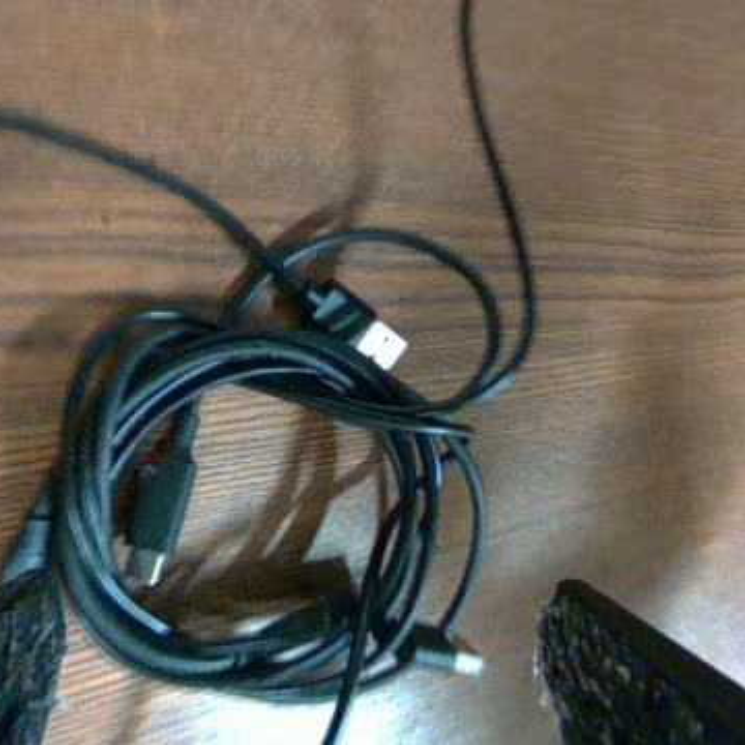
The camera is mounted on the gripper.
The small plug @ (166, 479) has a depth from the camera of 160 millimetres.
The side-to-side move that centers the gripper on the small plug @ (166, 479) is 35 millimetres left.
